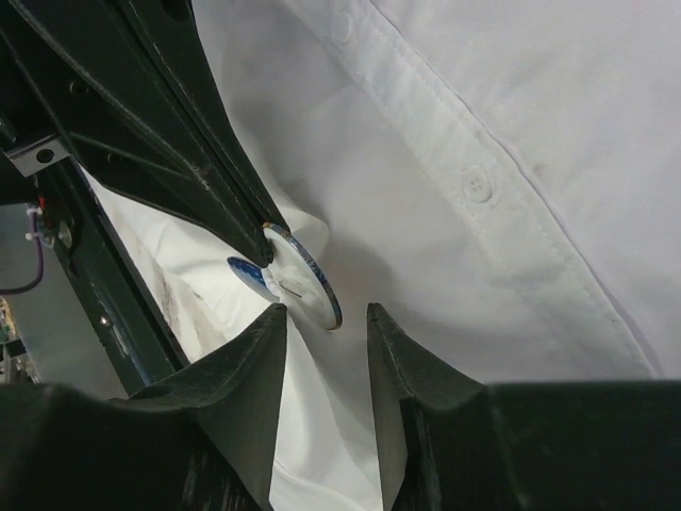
Gripper aimed at the garment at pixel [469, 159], within 0.026 m? True or false? Answer: False
Advance the TCP 0.07 m along its approach direction: would it remain short of the garment? True or false? Answer: False
